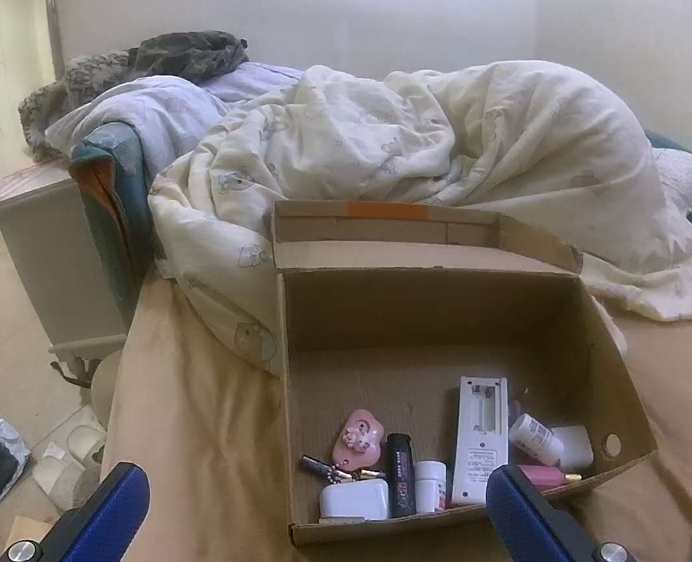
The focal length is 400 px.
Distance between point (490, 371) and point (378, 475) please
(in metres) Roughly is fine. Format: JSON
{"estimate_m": 0.16}
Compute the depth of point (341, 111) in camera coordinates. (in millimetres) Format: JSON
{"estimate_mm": 595}
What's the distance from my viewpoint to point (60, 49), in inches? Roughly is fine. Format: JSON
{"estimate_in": 51}
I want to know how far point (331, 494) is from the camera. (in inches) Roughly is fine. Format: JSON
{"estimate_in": 10}
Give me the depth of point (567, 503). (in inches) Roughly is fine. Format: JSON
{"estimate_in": 11}
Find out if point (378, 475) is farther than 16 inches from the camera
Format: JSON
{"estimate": false}
